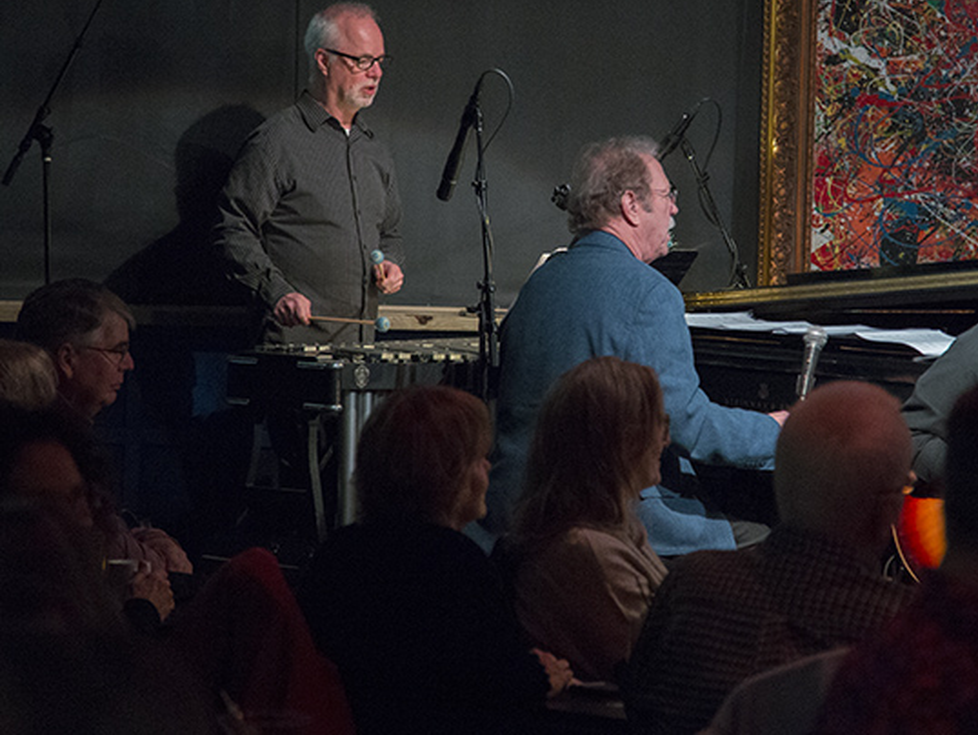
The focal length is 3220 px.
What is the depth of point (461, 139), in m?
9.871
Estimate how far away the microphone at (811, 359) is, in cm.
793.0
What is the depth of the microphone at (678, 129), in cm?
1129.3
